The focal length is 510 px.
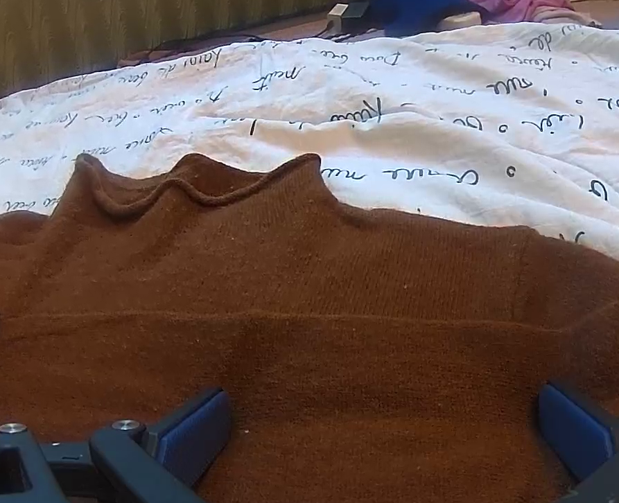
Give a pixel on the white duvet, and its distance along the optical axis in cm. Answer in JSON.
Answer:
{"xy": [601, 140], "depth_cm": 24.2}

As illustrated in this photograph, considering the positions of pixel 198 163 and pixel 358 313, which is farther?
pixel 198 163

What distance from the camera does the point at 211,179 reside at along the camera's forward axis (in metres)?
0.28

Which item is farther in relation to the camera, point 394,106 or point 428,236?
point 394,106

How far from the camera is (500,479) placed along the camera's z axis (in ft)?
0.38

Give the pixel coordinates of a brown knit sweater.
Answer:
(323, 307)

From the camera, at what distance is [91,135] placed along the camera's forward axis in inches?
16.33

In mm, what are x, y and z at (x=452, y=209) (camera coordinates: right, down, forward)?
(64, -19, 225)

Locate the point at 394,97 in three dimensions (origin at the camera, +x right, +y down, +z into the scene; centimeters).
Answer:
(5.1, -9.6, 31.0)

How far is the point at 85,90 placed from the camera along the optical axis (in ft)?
1.66

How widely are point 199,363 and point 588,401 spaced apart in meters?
0.11

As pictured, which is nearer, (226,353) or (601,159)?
(226,353)

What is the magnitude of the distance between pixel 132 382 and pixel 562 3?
899mm

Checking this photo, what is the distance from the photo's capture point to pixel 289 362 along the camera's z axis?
0.500 feet

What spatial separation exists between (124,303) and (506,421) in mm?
154

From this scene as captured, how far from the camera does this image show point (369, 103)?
312 millimetres

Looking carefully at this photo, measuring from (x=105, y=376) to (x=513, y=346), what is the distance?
0.13 m

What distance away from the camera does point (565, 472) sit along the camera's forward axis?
0.11 meters

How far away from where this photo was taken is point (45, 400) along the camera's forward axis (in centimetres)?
16.2
